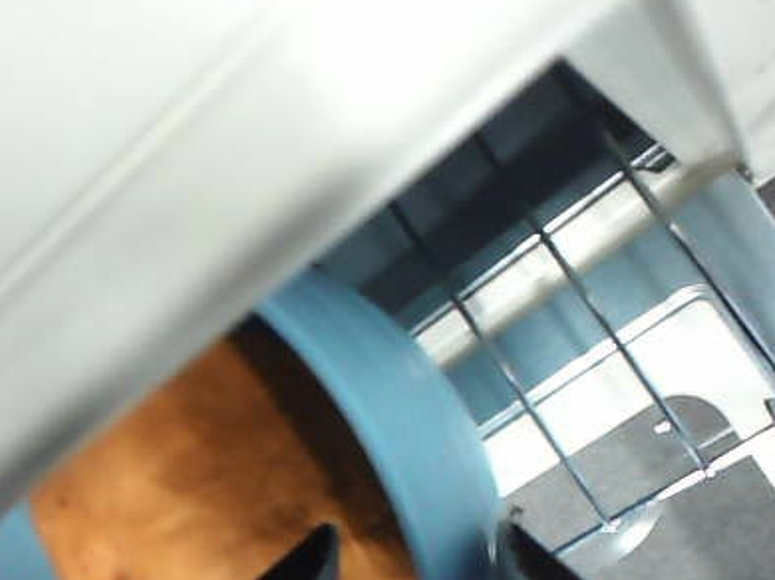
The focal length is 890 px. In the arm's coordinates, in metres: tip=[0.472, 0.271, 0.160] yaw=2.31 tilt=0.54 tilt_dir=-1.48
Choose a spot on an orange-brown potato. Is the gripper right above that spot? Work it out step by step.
Orange-brown potato: at (191, 563)
Spot straight below the gripper: (492, 511)
Offset right in the picture ≈ -0.037 m
Offset up in the picture ≈ -0.005 m
Picture right, in the arm's axes = (cos(yaw), sin(yaw)) = (cos(2.31), sin(2.31)) = (-0.674, 0.739)
Picture up, in the arm's axes = (-sin(yaw), cos(yaw)) = (-0.739, -0.674)
Move = offset right × picture right + offset up × picture up = -0.037 × (-0.674, 0.739) + (-0.005) × (-0.739, -0.674) = (0.029, -0.024) m
New position = tip + move = (0.472, 0.271) + (0.029, -0.024) = (0.501, 0.247) m
Length of the move = √(0.029² + (-0.024)²) = 0.038 m
Lined up (within 0.02 m)? 0.038 ≥ 0.02, so no
